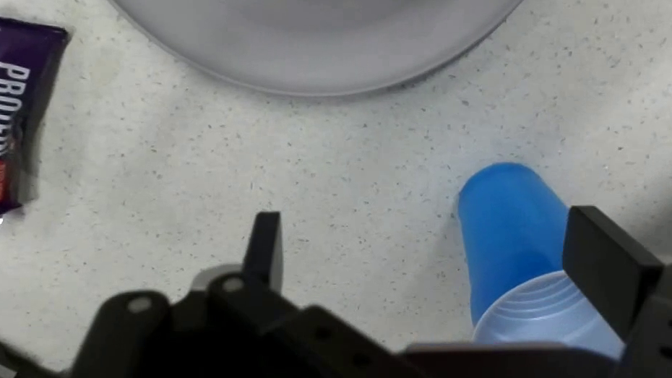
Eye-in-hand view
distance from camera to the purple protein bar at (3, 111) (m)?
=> 0.288 m
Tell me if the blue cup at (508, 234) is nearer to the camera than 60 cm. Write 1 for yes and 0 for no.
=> 1
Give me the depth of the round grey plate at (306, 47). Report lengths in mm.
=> 295 mm
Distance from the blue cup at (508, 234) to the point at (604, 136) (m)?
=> 0.110 m
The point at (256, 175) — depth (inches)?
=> 13.7 in
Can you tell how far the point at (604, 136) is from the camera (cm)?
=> 33.5 cm
